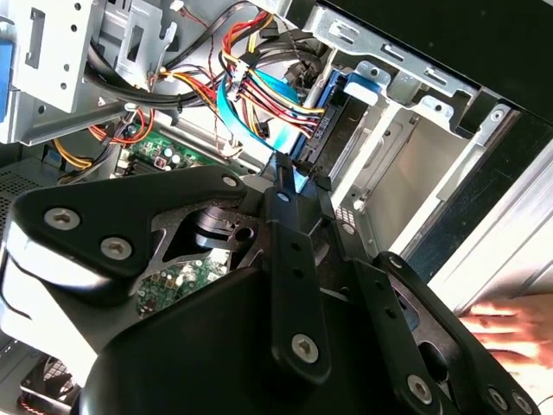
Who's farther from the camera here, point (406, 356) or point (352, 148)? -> Point (352, 148).
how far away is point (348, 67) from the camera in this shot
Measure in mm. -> About 172 mm.
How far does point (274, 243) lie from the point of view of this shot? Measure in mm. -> About 91 mm.
